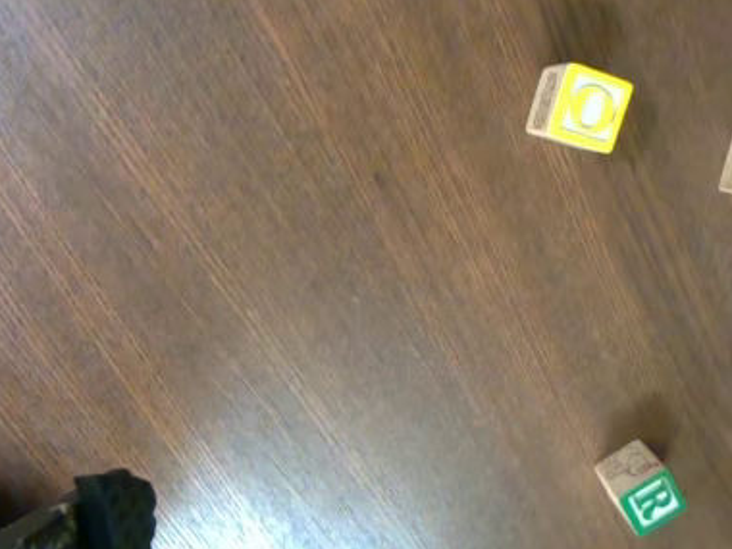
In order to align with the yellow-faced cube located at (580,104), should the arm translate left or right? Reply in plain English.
I'm going with right.

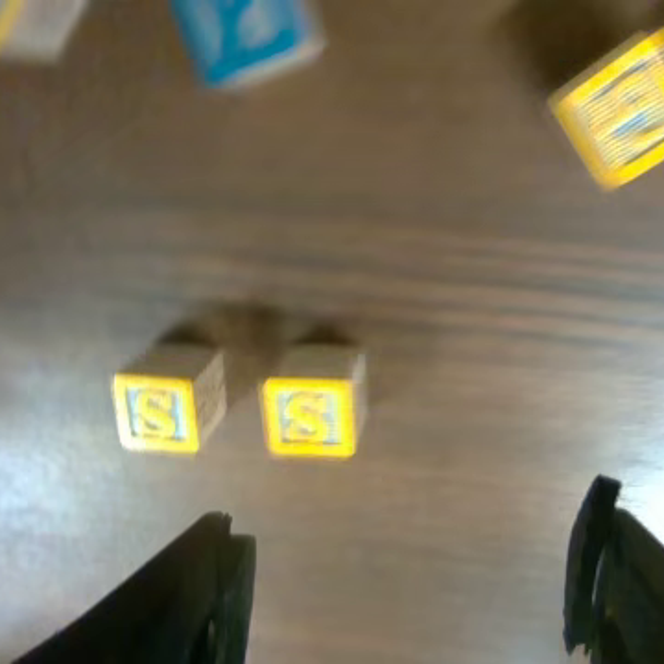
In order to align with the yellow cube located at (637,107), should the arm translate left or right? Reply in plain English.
I'm going with right.

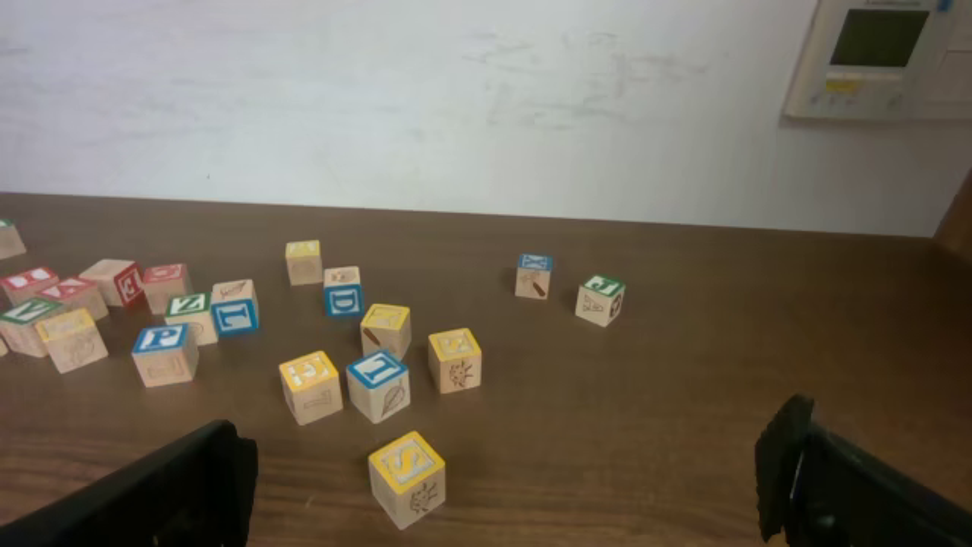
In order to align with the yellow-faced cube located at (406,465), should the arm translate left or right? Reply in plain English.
I'm going with left.

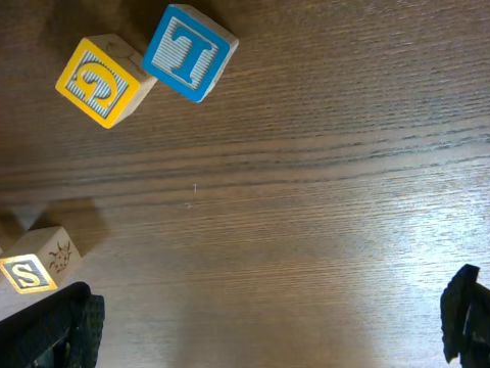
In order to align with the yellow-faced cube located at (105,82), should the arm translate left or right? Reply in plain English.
I'm going with left.

